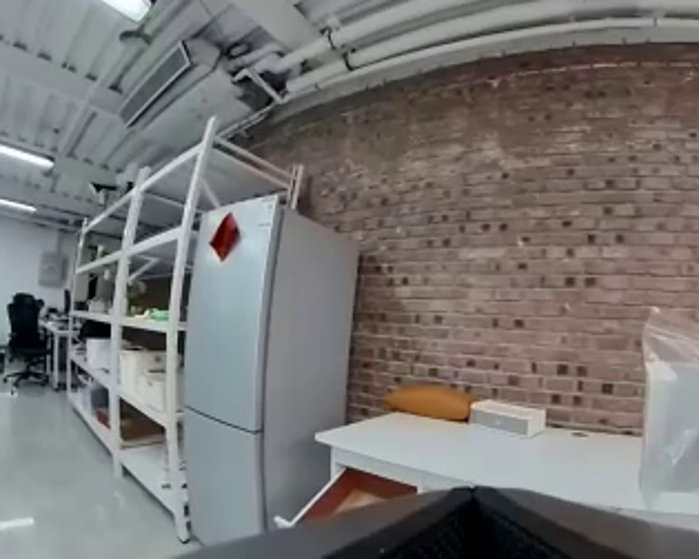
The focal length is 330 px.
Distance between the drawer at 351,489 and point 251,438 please 397 mm
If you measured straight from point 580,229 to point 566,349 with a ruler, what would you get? 496 mm
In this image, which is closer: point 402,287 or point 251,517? point 251,517
